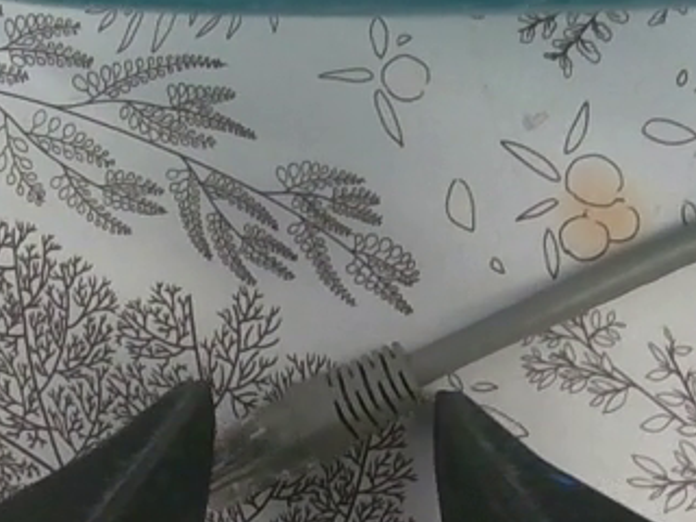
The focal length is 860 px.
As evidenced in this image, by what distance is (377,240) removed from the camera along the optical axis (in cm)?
15.3

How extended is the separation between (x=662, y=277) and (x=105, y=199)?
101mm

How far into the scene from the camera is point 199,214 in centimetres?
15.7

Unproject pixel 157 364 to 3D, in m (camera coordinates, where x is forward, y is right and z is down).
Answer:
(0.160, -0.036, 0.020)

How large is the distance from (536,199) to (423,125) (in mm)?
23

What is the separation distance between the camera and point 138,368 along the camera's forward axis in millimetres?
160

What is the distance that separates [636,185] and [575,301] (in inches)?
0.86

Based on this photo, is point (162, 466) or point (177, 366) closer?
point (162, 466)

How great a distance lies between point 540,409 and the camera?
15.0 centimetres

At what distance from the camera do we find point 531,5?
147 millimetres

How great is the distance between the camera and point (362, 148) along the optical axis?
6.01 inches

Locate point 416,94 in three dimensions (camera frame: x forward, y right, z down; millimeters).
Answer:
(151, 12, -29)

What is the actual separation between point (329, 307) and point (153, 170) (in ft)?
0.136

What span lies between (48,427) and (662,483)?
11.5cm

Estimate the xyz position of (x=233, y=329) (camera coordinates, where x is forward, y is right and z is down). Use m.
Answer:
(0.157, -0.021, 0.013)

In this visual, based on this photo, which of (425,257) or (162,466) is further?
(425,257)

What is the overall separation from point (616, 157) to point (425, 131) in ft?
0.107

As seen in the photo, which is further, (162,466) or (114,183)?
(114,183)

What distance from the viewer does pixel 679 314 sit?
146mm

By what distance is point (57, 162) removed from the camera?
16.1 cm

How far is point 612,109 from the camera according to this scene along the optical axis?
146mm
